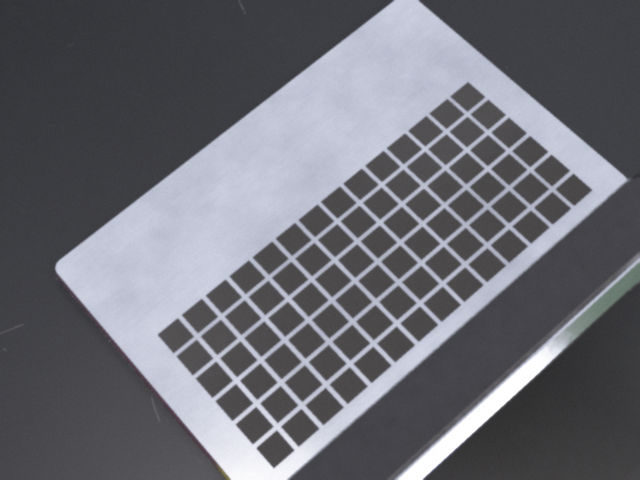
(1) Let me know the depth of the laptop near (363, 260). (Unit: mm)
Solution: 692 mm
(2) Which one is closer to the lens, pixel (291, 187) or pixel (403, 412), in this image?
Solution: pixel (403, 412)
(3) Say whether pixel (255, 434) sits closer to the lens than pixel (23, 34) does. (Y/N)
Solution: Y
(4) Estimate the camera's range to pixel (231, 343). (Unit: mm)
Solution: 677 mm
